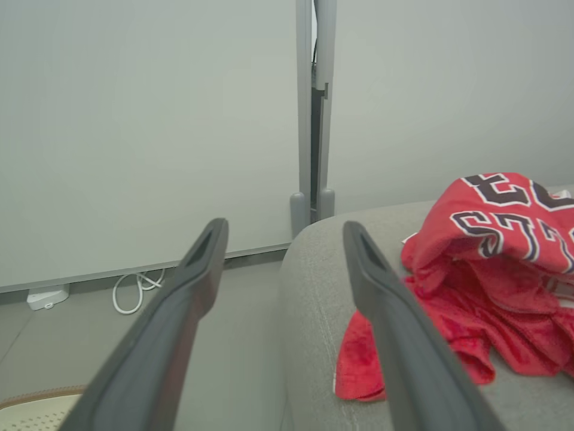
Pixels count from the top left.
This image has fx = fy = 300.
[request] How far is the jersey at <540, 227> to the surface at <172, 363>?
[reply] 10.3 inches
[request] How far is the surface at <363, 106> to the surface at <439, 120>?
[reply] 8.2 inches
[request] How far is the surface at <290, 57> to the surface at <109, 169>?
[reply] 17.9 inches
